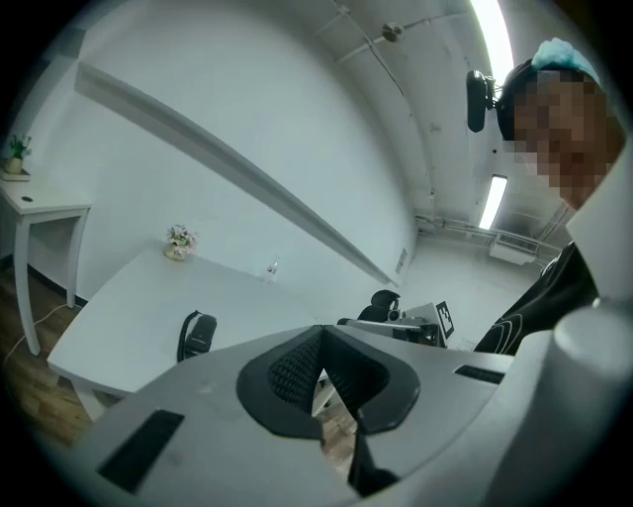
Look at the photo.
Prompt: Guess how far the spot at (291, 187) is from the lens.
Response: 1.01 metres

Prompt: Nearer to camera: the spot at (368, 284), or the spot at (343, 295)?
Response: The spot at (343, 295)

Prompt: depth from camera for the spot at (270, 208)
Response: 1.10 metres

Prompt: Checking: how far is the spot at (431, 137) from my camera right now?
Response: 1.34 metres

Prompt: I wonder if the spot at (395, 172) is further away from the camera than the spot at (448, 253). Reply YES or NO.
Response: NO

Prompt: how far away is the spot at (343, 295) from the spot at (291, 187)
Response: 1.55 metres

